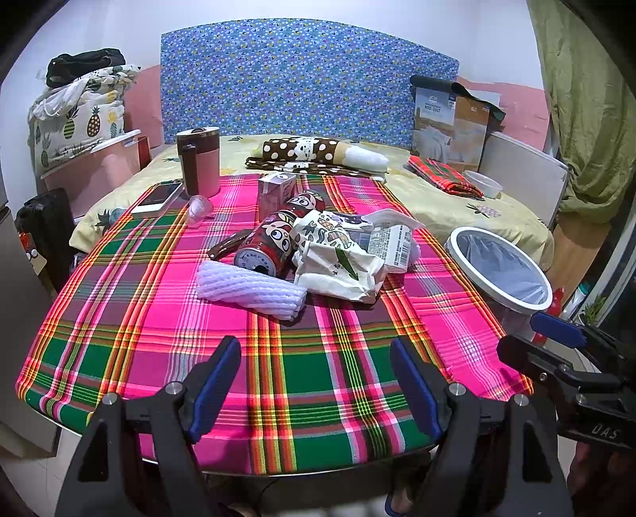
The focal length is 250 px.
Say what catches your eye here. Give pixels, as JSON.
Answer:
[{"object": "white ribbed foam net sleeve", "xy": [254, 288]}]

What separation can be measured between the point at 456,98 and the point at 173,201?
1.33 m

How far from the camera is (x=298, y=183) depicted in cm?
50.7

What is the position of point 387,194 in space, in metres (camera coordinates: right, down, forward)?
(0.164, -0.180, 0.517)

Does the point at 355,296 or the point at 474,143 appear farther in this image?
the point at 474,143

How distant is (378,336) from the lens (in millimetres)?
221

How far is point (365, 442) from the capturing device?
14.1 centimetres

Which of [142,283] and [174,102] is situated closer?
[142,283]

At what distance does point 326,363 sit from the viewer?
195mm

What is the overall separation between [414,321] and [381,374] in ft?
0.25

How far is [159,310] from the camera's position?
21.6 centimetres

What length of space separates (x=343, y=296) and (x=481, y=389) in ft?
0.55

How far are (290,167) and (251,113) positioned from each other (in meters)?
0.76

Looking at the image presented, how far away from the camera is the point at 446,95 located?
900 millimetres

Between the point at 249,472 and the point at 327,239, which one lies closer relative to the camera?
the point at 249,472

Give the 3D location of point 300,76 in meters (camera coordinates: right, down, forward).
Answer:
(-0.082, -1.152, 1.090)

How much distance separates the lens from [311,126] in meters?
1.30

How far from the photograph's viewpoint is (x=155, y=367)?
168mm
